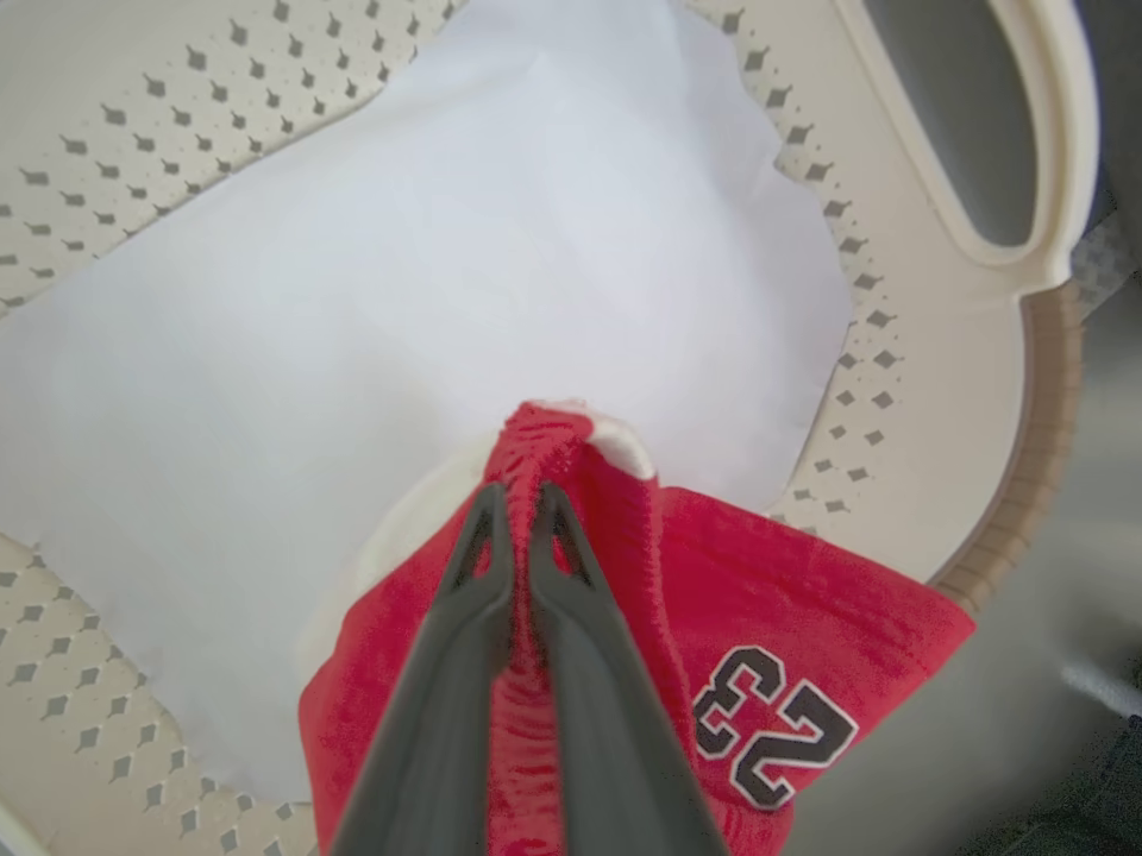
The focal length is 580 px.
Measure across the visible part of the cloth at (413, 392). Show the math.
Real size ~ 27.4 cm
Endpoints: (95, 608), (779, 144)
Size in the image = sqrt((779 - 95)**2 + (608 - 144)**2) = 827 px
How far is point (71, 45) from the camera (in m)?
0.134
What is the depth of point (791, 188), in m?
0.188
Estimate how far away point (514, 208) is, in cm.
21.5
